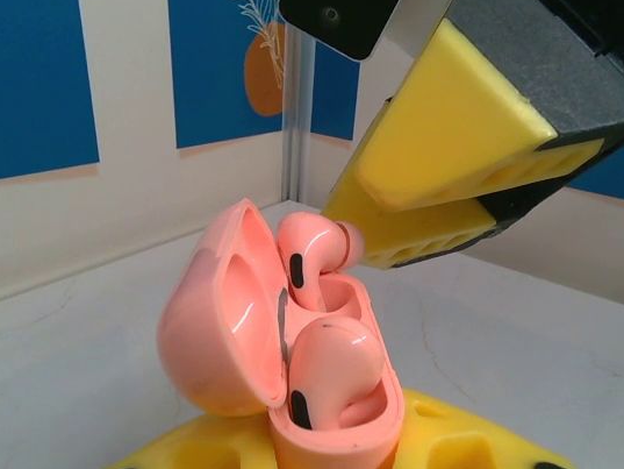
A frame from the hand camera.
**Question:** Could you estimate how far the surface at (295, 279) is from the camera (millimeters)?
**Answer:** The camera is 97 millimeters from the surface at (295, 279).

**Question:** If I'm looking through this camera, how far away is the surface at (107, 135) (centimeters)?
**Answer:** Around 61.9 centimeters.

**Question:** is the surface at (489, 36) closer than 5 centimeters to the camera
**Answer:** nope

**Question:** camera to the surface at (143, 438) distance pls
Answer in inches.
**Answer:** Depth: 14.1 inches.

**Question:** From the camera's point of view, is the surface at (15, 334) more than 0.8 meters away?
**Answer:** nope

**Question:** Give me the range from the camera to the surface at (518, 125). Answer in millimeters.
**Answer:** 94 millimeters from the camera.

